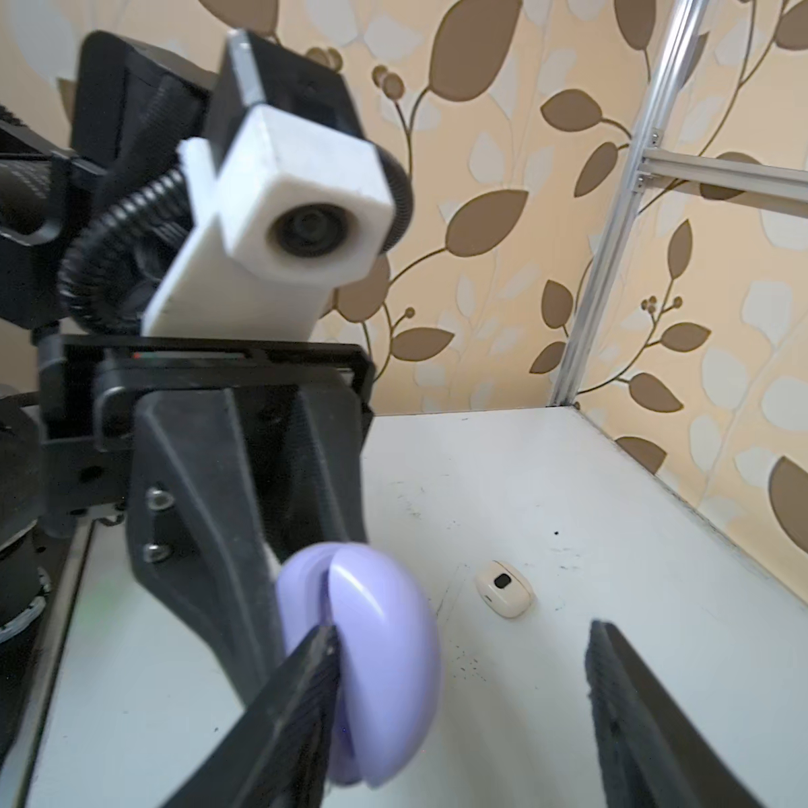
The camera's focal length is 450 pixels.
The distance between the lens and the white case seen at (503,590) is 42.3 cm.
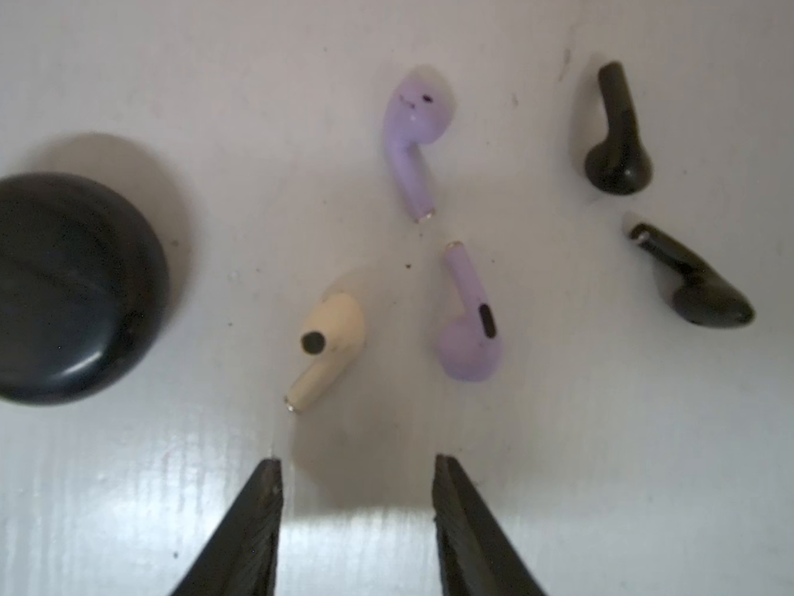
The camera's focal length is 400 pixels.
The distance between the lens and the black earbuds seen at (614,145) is 9.9 cm.
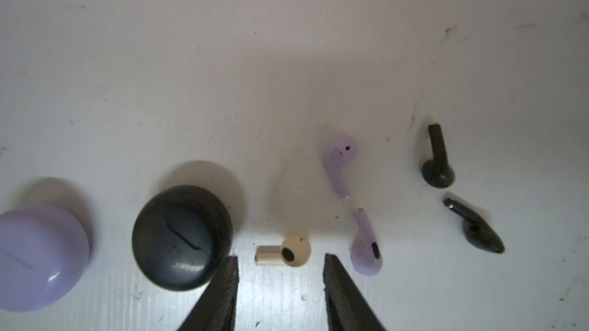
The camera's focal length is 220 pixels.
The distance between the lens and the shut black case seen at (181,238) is 10.7 cm.
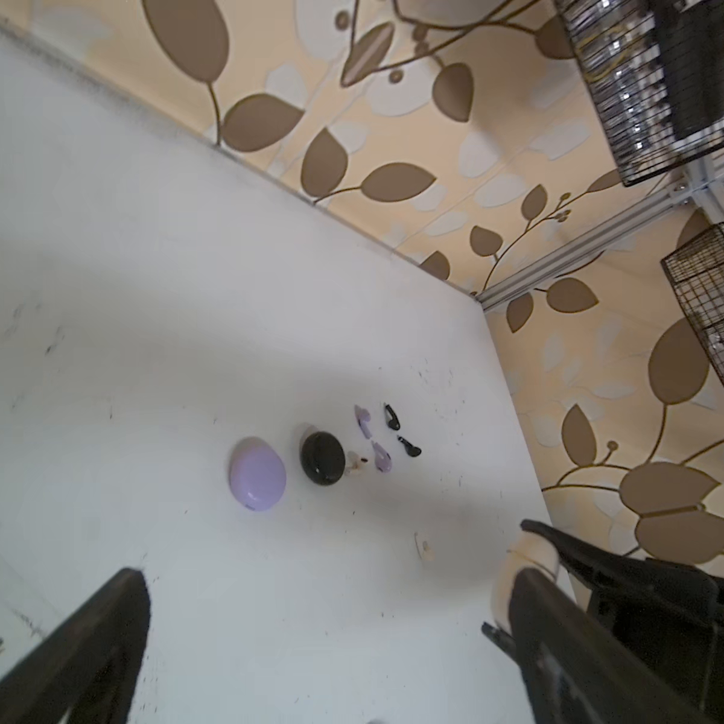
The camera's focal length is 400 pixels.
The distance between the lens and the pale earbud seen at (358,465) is 44.0 cm.
